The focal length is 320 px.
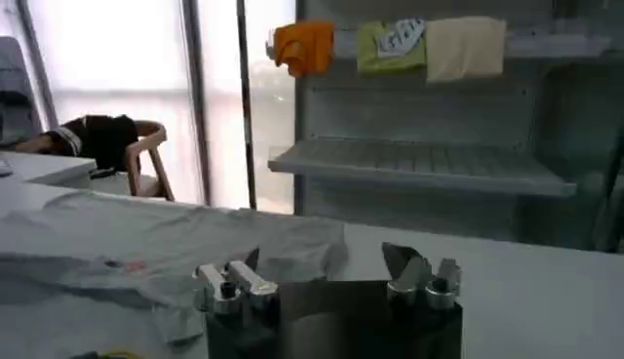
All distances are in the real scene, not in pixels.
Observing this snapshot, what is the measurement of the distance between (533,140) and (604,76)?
396 millimetres

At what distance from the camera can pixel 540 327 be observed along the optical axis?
0.30m

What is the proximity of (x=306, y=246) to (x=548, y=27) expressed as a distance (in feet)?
3.68

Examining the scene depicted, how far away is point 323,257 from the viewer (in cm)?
40.9

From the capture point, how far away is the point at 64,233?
48.4 centimetres

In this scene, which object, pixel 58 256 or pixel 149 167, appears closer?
pixel 58 256

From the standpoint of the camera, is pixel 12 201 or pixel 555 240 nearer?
pixel 12 201

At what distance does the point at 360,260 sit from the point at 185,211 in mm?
325

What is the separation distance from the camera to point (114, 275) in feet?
1.26

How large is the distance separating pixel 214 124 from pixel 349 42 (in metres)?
1.11

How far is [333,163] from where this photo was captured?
1069 mm

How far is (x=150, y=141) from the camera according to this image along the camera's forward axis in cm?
153.3

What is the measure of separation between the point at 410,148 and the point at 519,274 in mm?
887

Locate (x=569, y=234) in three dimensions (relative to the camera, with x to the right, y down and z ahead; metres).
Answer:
(0.736, 0.142, 0.924)

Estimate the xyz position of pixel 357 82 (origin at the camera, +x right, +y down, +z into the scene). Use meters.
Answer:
(0.169, -0.416, 1.304)

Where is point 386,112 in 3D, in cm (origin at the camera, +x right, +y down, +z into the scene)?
(28.8, -29.5, 130.9)

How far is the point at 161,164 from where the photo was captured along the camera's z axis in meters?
1.66

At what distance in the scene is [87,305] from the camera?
333mm

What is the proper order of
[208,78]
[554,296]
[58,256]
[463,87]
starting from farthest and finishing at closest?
1. [208,78]
2. [463,87]
3. [58,256]
4. [554,296]

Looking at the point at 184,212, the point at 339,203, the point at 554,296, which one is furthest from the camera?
the point at 339,203

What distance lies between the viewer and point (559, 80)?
3.362ft

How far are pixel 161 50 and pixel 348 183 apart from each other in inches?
51.99

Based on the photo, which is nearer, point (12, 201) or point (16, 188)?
point (12, 201)
